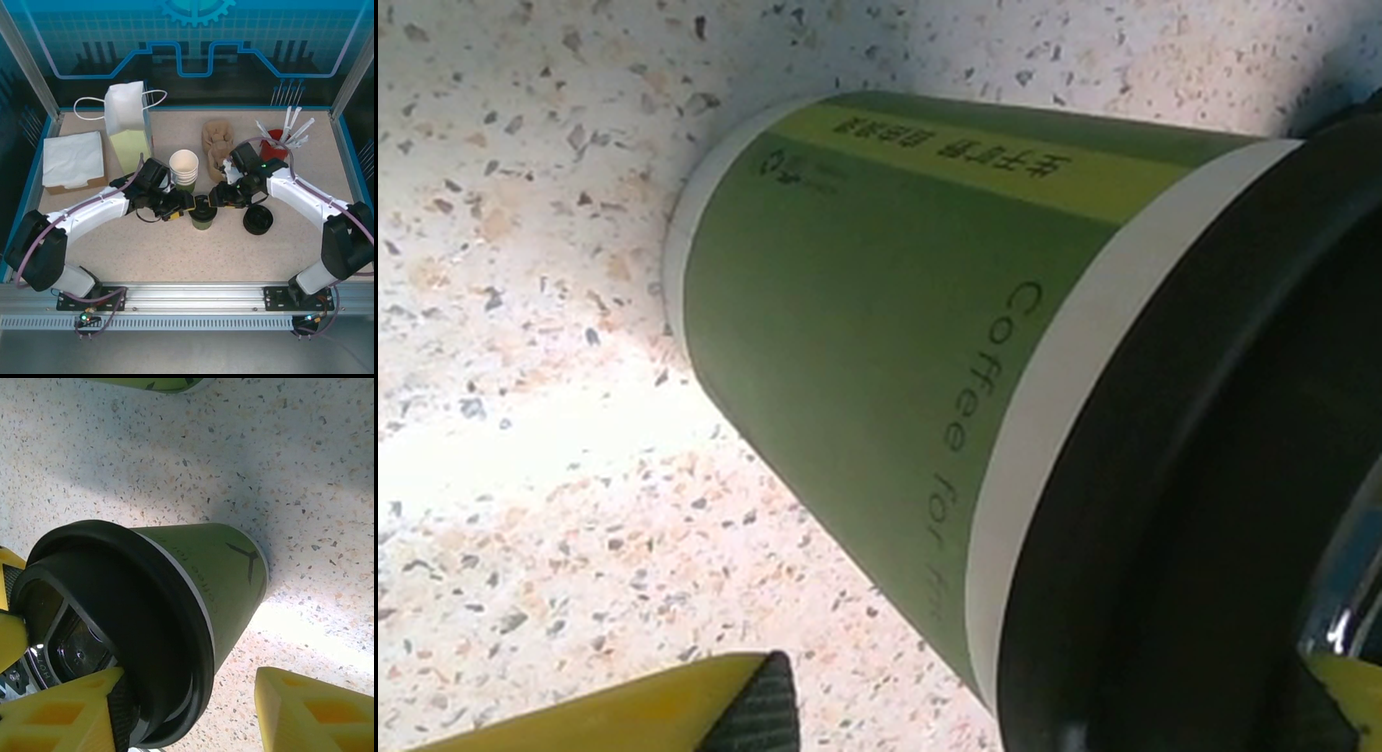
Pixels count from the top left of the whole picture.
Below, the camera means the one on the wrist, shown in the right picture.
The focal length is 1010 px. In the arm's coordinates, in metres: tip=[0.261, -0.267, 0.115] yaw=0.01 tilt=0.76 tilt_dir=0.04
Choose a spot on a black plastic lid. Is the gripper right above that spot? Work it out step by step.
Black plastic lid: pixel (1323, 492)
Where the gripper would land: (1025, 703)
Gap right in the image ≈ 0.018 m
Gap up in the image ≈ 0.024 m
Image right, in the arm's axes = (cos(yaw), sin(yaw)) = (cos(0.01), sin(0.01)) = (1.000, 0.010)
Image up, in the arm's axes = (-sin(yaw), cos(yaw)) = (-0.010, 1.000)
Move = gap right × image right + gap up × image up = 0.018 × (1.000, 0.010) + 0.024 × (-0.010, 1.000) = (0.018, 0.024) m
New position = tip + move = (0.261, -0.267) + (0.018, 0.024) = (0.279, -0.243) m
Distance to move = √(0.018² + 0.024²) = 0.030 m
Lined up (within 0.02 m)? 0.030 ≥ 0.02, so no
